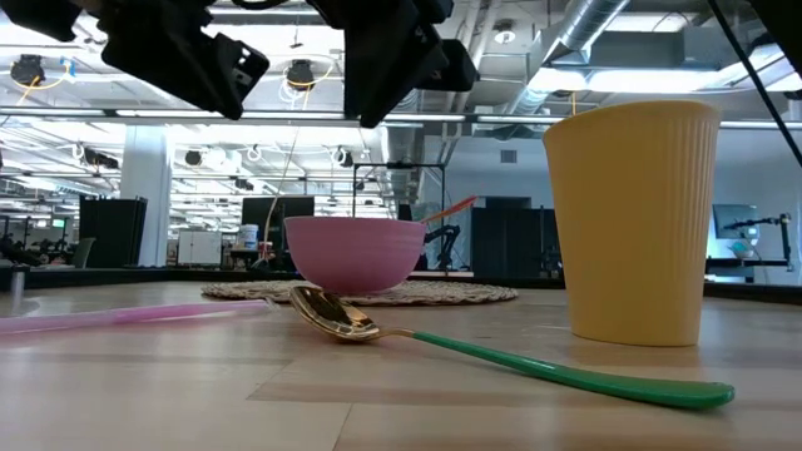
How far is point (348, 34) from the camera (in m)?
0.26
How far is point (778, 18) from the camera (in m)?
0.35
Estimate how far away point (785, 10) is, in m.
0.35
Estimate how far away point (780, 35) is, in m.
0.36
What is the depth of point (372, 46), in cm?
25.4
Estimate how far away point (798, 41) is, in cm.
35.4
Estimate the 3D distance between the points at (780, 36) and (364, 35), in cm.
37.6
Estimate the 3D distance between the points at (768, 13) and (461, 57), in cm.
28.4
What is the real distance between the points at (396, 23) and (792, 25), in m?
0.36
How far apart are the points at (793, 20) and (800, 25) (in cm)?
0.7
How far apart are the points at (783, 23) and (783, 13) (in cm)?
0.9
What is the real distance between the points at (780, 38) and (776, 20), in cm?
1.6
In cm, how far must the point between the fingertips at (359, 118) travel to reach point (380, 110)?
1.6
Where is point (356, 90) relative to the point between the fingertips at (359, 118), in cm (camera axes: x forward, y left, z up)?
-1.3, 0.0, 1.4
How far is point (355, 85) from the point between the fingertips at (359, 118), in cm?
2.1
